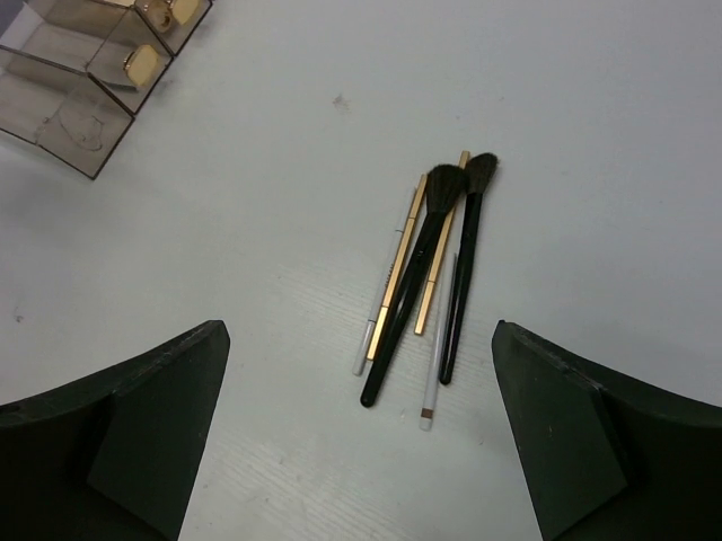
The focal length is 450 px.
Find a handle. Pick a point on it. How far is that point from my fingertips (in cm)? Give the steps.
Where the fingertips would meet: pixel (357, 331), depth ≈ 14.9 cm
Handle: pixel (414, 275), depth ≈ 32.4 cm
Ahead = object depth − fingertip depth = 32.4 − 14.9 = 17.5 cm
Right of the fingertips ≈ 4.2 cm
Down from the fingertips ≈ -1.6 cm
Distance = √(ahead² + right² + down²) = √(17.5² + 4.2² + (-1.6)²) = 18.1 cm
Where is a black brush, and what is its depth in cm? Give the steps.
Location: (480, 169)
Opposite edges: (443, 344), (484, 154)
Size in pixels = √((484 − 443)² + (344 − 154)²) = 194 px
Real size ≈ 14.6 cm
Distance from the camera = focal length × real size ÷ size in pixels = 450 × 14.6 ÷ 194 = 33.9 cm
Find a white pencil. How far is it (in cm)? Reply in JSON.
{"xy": [359, 363], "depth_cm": 31.8}
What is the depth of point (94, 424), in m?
0.078
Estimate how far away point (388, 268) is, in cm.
33.9
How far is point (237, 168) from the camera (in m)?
0.402
